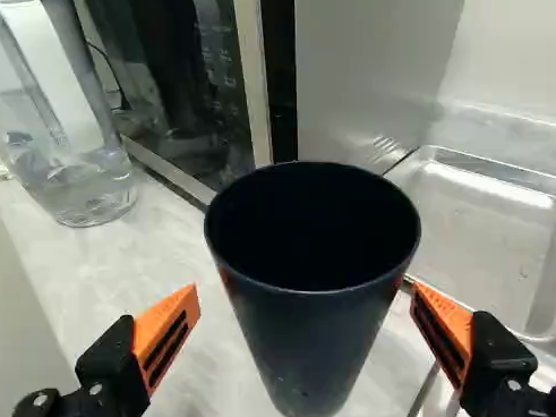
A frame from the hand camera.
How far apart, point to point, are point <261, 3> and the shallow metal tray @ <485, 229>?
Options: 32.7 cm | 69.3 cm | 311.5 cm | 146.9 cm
32.7 cm

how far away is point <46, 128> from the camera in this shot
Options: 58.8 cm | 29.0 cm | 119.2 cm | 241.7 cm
29.0 cm

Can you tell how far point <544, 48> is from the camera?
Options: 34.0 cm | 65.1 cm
34.0 cm

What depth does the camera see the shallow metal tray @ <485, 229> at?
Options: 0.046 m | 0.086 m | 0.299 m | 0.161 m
0.299 m

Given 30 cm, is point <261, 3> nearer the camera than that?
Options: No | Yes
Yes

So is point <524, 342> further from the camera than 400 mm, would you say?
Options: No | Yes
No

